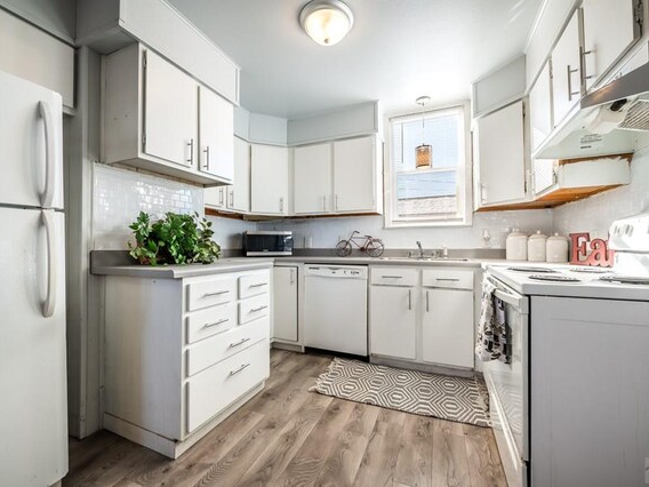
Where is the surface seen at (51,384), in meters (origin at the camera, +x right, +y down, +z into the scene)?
(-1.14, 0.59, 1.23)

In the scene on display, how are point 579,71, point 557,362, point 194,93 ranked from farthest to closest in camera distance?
1. point 194,93
2. point 579,71
3. point 557,362

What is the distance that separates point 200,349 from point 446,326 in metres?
1.91

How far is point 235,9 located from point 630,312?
8.05ft

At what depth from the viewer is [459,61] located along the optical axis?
7.74 feet

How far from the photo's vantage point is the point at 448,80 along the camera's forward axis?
2644 millimetres

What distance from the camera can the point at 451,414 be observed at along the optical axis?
1907 mm

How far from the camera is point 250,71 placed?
253cm

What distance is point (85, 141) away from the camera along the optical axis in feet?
5.62

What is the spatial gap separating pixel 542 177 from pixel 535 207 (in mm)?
738

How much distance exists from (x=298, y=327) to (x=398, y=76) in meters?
2.54

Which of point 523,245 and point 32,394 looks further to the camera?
point 523,245

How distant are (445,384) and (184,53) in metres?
3.07

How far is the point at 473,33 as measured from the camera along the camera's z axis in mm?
2042

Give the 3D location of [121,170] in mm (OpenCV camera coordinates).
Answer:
(-1317, -470, 1906)

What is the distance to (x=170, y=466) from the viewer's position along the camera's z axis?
145 centimetres

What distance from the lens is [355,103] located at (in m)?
3.10

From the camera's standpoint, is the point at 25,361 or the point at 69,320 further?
the point at 69,320

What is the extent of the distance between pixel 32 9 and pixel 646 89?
2.69 metres

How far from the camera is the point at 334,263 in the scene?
2885mm

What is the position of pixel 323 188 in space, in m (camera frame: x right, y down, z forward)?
(-0.01, -0.62, 3.30)

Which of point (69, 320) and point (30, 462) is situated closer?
point (30, 462)

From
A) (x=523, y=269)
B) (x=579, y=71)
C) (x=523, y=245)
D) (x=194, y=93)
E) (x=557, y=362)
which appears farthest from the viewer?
(x=523, y=245)
